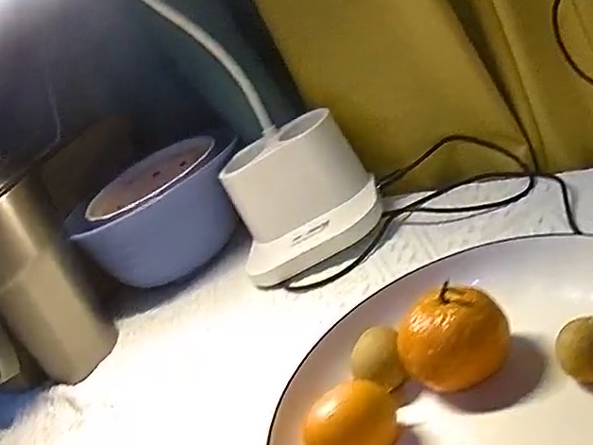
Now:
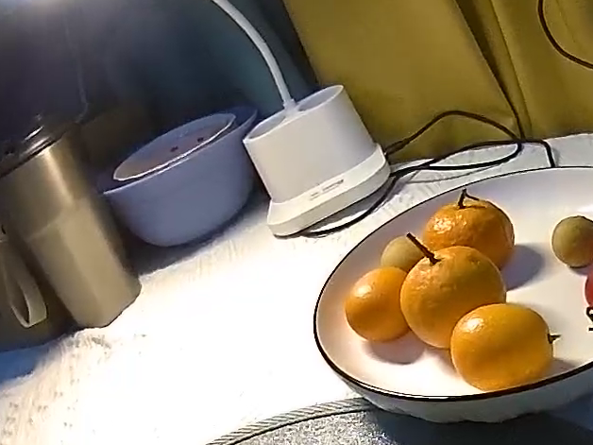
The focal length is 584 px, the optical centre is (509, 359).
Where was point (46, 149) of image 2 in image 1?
[3, 197]
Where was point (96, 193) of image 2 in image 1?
[62, 239]
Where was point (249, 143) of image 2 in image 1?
[225, 178]
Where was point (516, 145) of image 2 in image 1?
[529, 178]
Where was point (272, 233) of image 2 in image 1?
[252, 283]
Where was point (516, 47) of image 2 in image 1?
[527, 66]
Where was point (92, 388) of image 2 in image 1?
out of view
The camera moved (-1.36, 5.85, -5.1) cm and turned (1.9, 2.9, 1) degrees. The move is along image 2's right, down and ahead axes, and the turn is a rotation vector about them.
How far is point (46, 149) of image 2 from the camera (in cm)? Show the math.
Same point in image 1: (3, 197)
Lens distortion: too large to triangulate
Depth by eye ≈ 29.0 cm
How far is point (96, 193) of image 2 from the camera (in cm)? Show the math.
Same point in image 1: (62, 239)
Lens distortion: too large to triangulate
Depth by eye ≈ 34.4 cm
